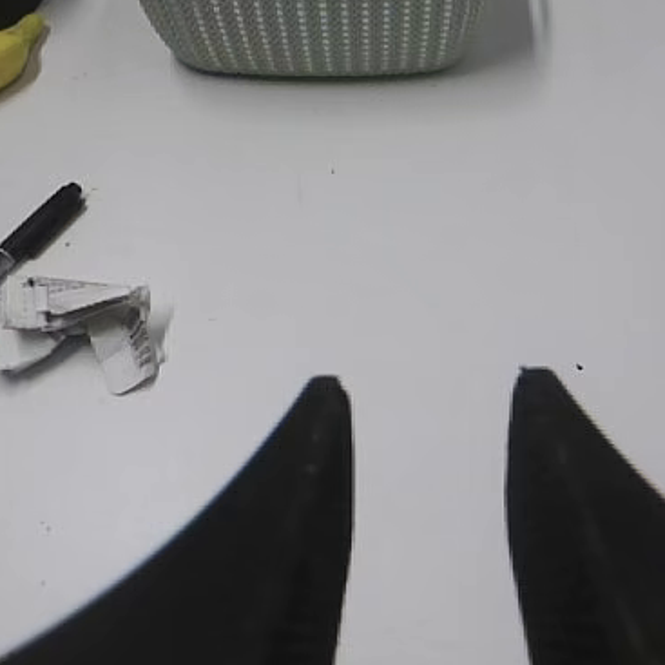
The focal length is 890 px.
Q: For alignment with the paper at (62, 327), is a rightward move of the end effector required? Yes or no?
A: No.
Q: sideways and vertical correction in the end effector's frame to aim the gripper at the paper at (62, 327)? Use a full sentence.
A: In the end effector's frame, pointing the fingers straight at the paper at (62, 327) calls for a shift of 149 millimeters to the left and 104 millimeters down.
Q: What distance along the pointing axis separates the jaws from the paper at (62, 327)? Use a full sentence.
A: The gripper's remaining advance to be level with the paper at (62, 327) is 226 millimeters.
